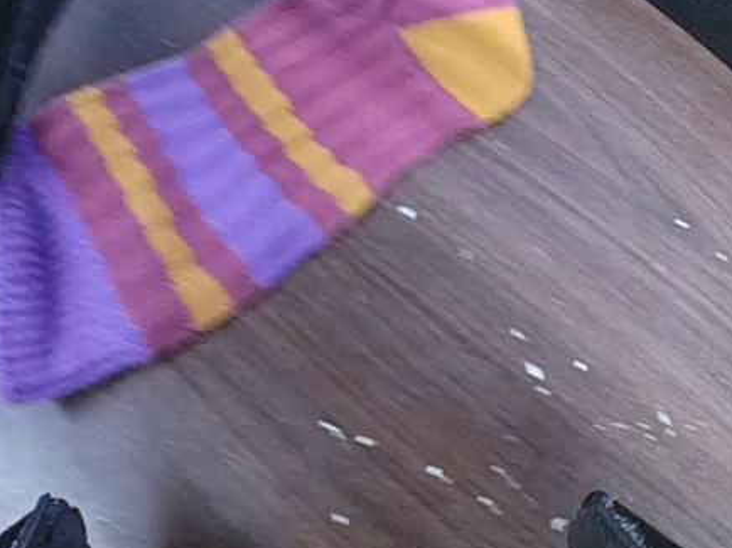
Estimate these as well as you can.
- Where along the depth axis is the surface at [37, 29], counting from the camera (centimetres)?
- 10.9 centimetres.
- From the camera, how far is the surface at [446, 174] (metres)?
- 0.182 metres.
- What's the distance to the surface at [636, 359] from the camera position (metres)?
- 0.169 metres.
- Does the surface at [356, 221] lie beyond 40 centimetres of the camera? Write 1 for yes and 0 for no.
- 0
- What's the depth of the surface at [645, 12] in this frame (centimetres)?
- 24.6 centimetres.
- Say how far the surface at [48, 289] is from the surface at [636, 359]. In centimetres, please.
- 17.3 centimetres.
